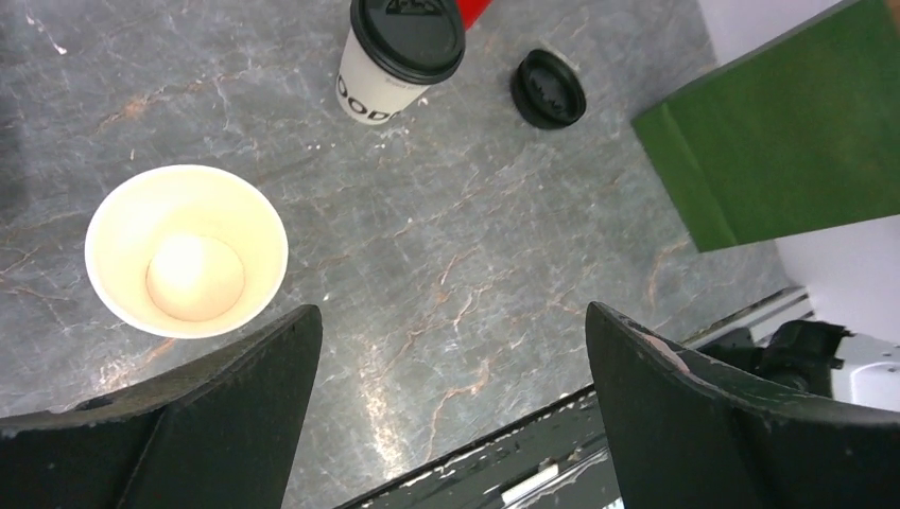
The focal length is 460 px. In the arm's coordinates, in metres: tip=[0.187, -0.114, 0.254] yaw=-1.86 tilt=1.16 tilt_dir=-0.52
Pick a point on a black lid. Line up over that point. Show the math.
Black lid: pixel (411, 32)
Going straight down, the gripper lands at: (308, 341)
Gap right in the image ~ 0.037 m
Gap up in the image ~ 0.215 m
Image right, in the arm's axes = (cos(yaw), sin(yaw)) = (cos(-1.86), sin(-1.86)) = (-0.285, -0.958)
Image up, in the arm's axes = (-sin(yaw), cos(yaw)) = (0.958, -0.285)
Move = gap right * image right + gap up * image up = 0.037 * (-0.285, -0.958) + 0.215 * (0.958, -0.285) = (0.195, -0.097) m
New position = tip + move = (0.187, -0.114) + (0.195, -0.097) = (0.382, -0.211) m
Distance to move = sqrt(0.195**2 + (-0.097)**2) = 0.218 m
Lined up to begin with (within 0.02 m)? 0.218 >= 0.02, so no
